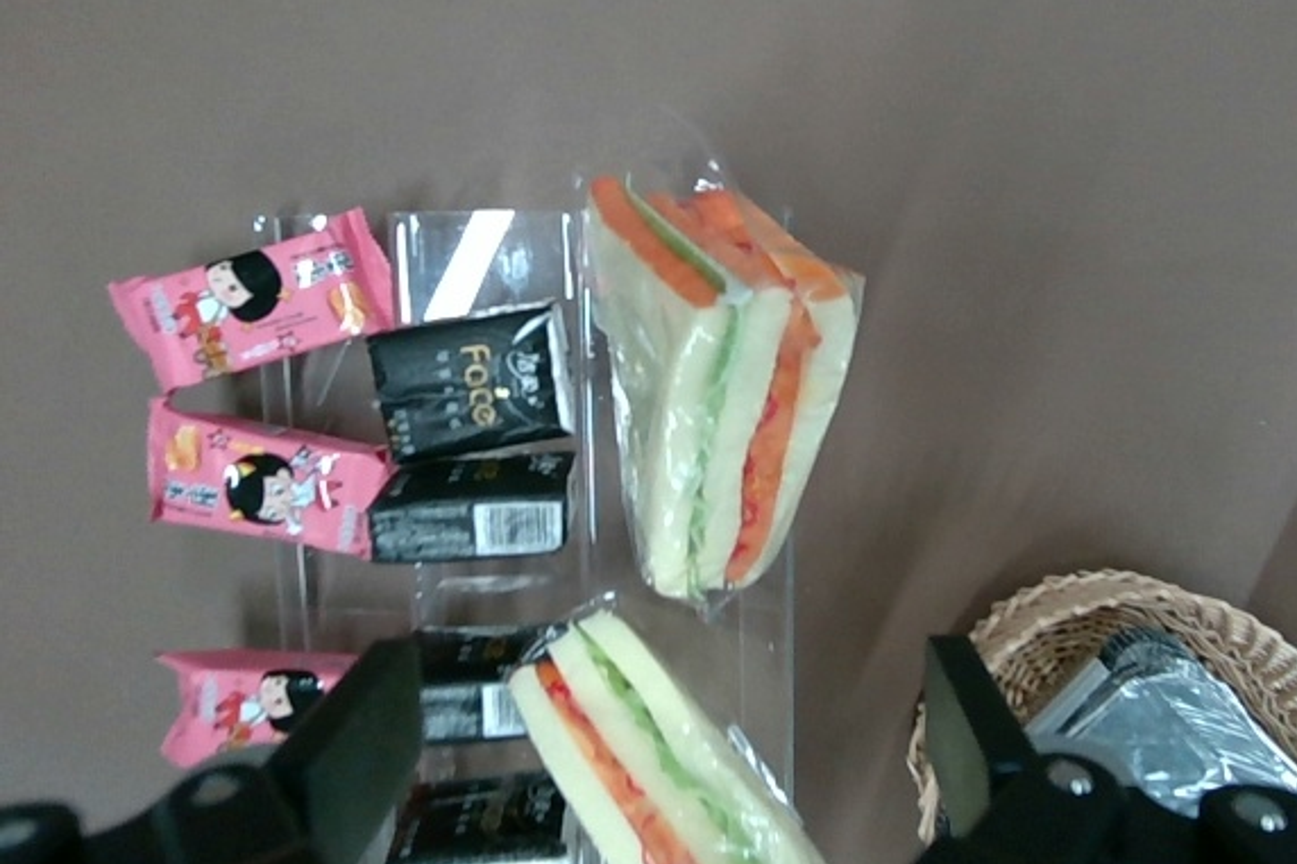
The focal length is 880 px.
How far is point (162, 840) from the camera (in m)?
0.089
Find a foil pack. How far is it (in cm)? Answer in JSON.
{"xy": [1180, 708], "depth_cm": 42.4}
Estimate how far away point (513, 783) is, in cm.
38.0
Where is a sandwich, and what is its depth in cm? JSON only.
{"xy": [722, 395], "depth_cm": 22.8}
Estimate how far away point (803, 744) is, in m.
0.502
